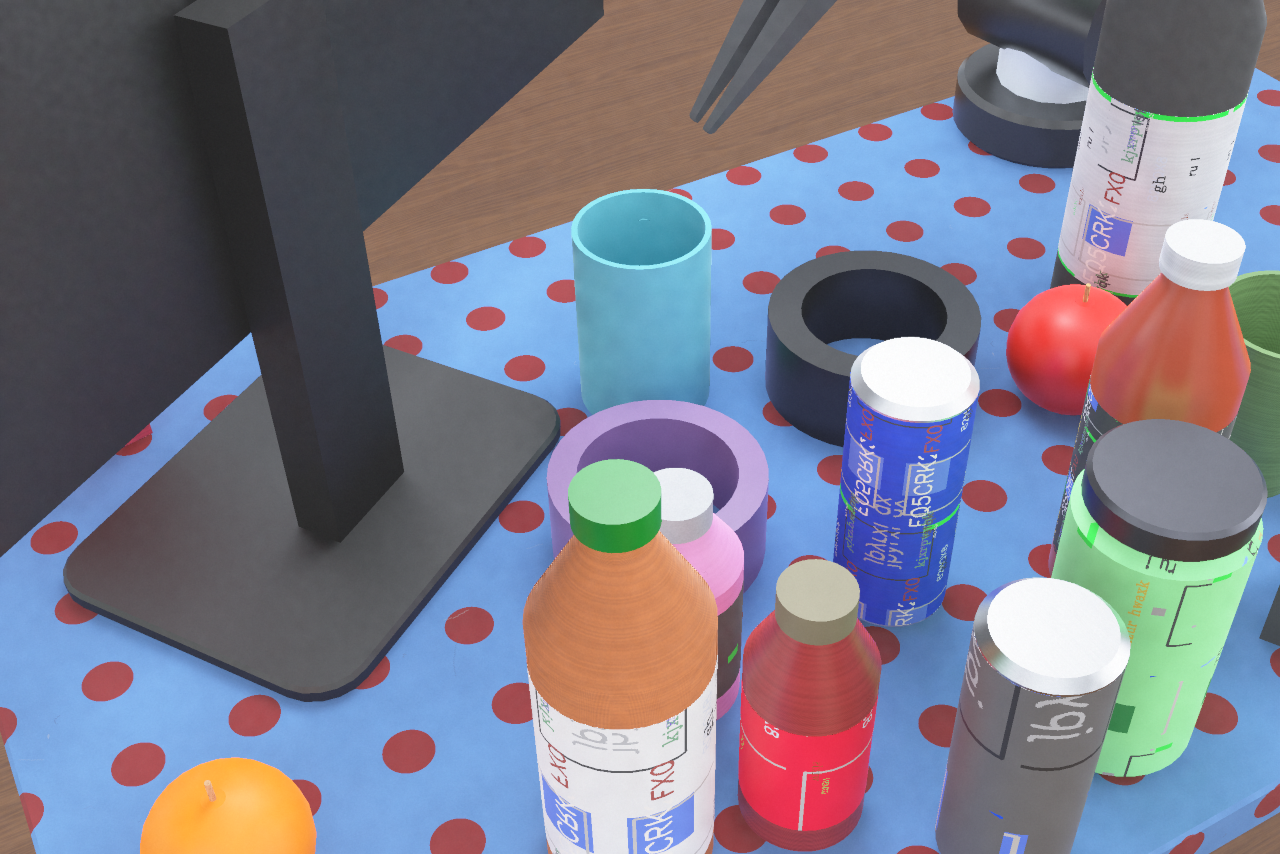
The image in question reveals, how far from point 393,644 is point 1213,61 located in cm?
47.2

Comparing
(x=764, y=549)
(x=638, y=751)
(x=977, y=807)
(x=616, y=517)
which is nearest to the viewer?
(x=616, y=517)

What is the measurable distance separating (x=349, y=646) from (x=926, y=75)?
212.6 centimetres

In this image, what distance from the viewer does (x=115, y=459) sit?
0.80m

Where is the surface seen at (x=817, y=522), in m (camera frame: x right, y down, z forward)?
(0.088, 0.047, 0.753)

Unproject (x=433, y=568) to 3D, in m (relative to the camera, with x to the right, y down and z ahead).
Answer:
(-0.098, 0.067, 0.722)

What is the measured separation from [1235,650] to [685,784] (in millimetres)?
287

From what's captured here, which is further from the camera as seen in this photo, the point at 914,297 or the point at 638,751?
the point at 914,297

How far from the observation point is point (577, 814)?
0.56 m

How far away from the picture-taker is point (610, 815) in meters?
0.55

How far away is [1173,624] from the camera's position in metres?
0.57

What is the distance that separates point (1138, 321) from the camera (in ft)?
2.03

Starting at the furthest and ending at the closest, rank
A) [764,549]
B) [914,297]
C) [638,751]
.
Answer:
[914,297], [764,549], [638,751]

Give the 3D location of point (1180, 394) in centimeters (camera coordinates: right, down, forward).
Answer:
(21.7, -1.3, 61.2)

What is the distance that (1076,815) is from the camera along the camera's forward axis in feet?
1.87

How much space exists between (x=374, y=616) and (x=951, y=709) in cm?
26.3

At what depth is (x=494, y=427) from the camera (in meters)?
0.80

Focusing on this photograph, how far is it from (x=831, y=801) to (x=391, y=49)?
1.261ft

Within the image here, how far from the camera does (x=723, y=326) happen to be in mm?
870

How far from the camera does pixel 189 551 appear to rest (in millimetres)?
733

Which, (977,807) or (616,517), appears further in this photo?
(977,807)

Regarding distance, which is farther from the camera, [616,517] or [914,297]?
[914,297]

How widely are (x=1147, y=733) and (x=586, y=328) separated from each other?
1.092ft
